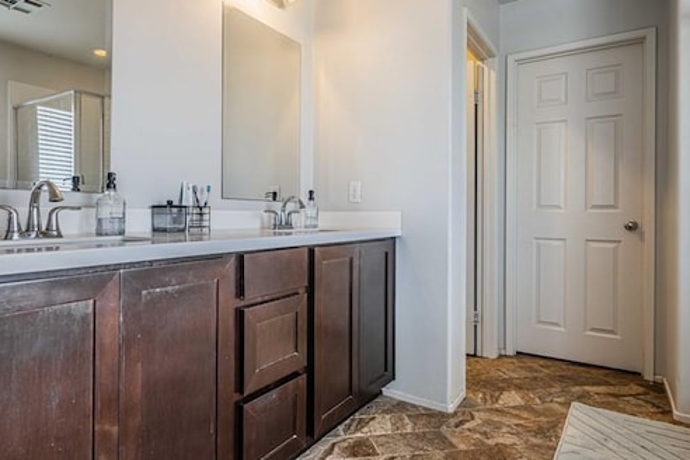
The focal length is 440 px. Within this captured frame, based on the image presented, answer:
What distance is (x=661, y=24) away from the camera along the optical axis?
2.71 meters

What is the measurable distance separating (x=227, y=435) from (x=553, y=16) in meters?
3.15

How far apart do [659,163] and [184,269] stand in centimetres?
281

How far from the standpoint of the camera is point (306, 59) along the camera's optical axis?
2.56m

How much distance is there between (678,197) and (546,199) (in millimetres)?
923

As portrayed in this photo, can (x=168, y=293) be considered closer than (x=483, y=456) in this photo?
Yes

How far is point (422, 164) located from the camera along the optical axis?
7.43 feet

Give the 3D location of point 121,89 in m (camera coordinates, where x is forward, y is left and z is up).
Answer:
(1.55, 0.83, 0.52)

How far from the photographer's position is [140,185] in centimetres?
163

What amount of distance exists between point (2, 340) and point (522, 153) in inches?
122

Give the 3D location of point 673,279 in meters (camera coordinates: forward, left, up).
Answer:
(2.28, -1.58, -0.24)

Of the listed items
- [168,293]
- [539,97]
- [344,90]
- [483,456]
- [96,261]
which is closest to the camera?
[96,261]

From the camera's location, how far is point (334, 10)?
2523 mm

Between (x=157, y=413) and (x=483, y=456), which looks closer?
(x=157, y=413)

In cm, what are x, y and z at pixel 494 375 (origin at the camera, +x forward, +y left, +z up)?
(278, -89, -87)

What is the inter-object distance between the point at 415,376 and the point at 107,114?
1868 millimetres

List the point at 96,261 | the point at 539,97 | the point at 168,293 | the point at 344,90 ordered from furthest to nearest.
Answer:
the point at 539,97, the point at 344,90, the point at 168,293, the point at 96,261

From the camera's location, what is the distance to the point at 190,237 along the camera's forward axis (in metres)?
1.39

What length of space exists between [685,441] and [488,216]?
1512mm

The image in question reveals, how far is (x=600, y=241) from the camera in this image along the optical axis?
9.63ft

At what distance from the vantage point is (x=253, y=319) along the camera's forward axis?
4.49 ft

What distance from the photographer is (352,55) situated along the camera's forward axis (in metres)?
2.47

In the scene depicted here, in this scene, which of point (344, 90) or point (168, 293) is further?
point (344, 90)
